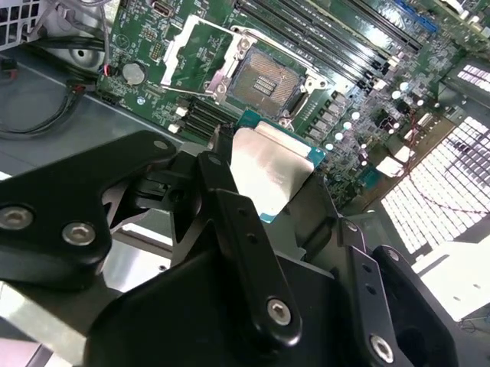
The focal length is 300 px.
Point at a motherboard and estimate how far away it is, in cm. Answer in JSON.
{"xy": [341, 72], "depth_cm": 28.0}
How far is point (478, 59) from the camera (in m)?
0.26
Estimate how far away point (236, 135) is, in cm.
14.2
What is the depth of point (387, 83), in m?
0.28
